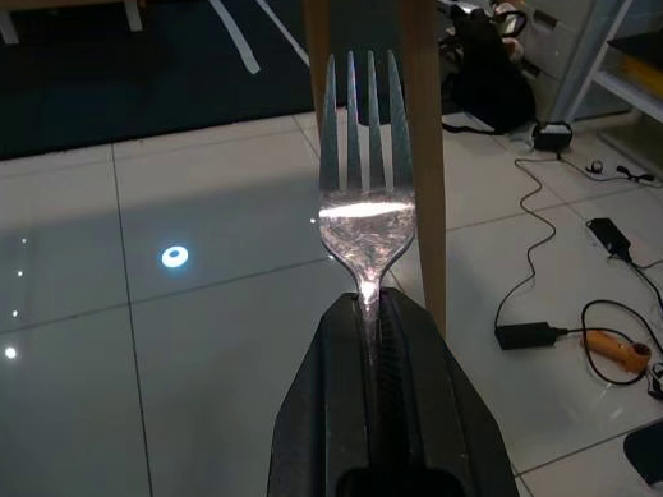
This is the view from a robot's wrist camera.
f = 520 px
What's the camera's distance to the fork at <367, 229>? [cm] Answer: about 12.1 cm
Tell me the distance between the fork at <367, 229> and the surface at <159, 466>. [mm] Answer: about 847 mm
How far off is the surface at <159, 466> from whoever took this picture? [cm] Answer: about 83.2 cm
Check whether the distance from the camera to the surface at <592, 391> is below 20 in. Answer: nope
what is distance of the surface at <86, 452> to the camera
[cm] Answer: about 83.7 cm
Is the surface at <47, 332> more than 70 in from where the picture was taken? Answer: nope
